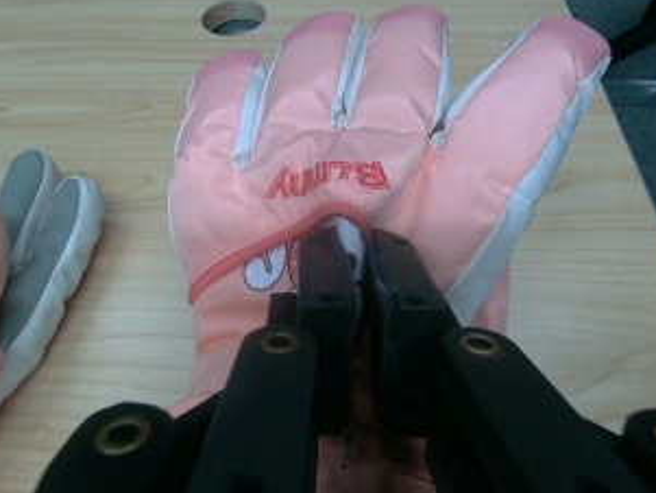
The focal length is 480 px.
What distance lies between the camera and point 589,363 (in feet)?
0.697

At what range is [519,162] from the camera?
0.395ft

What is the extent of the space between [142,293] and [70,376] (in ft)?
0.160

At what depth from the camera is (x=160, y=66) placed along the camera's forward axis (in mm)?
329

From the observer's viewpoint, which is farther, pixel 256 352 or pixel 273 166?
pixel 273 166

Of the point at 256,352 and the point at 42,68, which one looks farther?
the point at 42,68

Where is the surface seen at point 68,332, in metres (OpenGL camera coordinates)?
(-0.124, -0.041, -0.219)

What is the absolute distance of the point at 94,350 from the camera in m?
0.215

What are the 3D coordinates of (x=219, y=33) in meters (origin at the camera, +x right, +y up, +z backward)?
(-0.083, 0.162, -0.356)

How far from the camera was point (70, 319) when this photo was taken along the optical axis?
0.223 meters

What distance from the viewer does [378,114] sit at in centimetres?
13.6

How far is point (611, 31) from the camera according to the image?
1.304 meters

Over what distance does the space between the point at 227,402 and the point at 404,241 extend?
2.21 inches

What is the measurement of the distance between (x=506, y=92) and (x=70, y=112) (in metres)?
0.285

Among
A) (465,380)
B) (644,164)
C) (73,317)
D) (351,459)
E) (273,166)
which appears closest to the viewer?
(465,380)

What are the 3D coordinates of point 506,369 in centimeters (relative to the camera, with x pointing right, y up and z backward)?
(2.4, -1.7, -6.6)

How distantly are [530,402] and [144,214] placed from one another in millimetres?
238

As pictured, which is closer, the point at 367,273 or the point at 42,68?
the point at 367,273

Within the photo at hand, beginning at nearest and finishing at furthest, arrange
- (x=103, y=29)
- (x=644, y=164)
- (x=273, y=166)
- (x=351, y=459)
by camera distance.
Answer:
(x=351, y=459)
(x=273, y=166)
(x=103, y=29)
(x=644, y=164)

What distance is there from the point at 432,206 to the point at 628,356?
15.5 cm

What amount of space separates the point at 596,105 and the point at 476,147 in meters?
0.229

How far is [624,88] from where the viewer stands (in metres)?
1.167

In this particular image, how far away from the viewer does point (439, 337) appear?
0.255 feet
